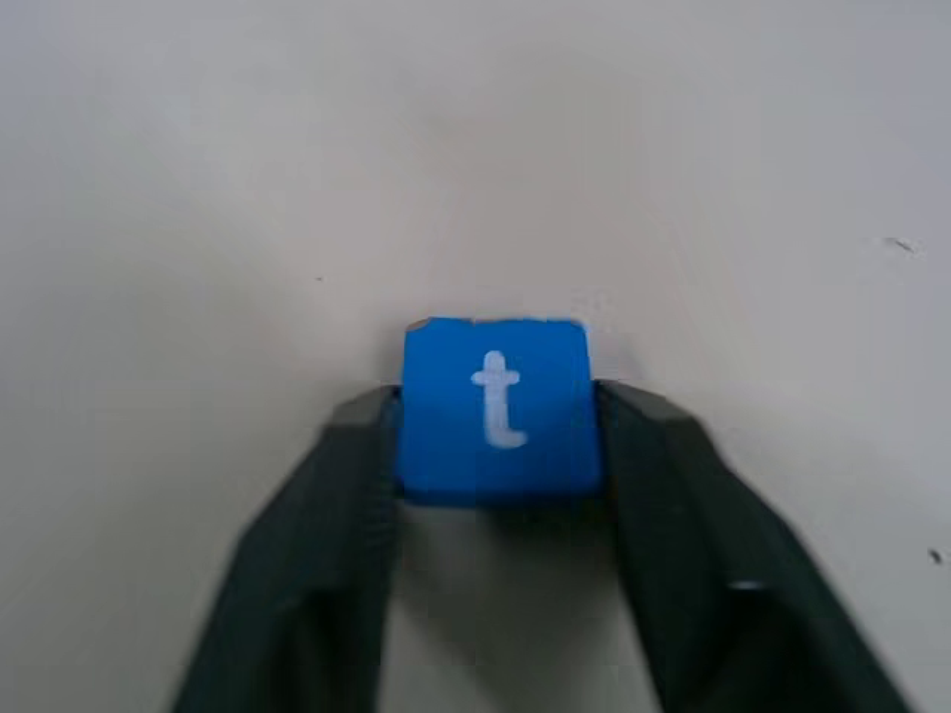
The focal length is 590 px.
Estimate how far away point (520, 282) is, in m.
0.119
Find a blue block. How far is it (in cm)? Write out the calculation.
Position in the image: (500, 427)
Endpoints: (403, 411), (595, 411)
Apparent span = 595 − 403 = 192 px
Actual span ≈ 3.1 cm
Distance from the camera = focal length × actual span / apparent span = 590 × 3.1 / 192 = 9.5 cm
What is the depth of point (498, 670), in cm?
8.6
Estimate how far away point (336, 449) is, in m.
0.074
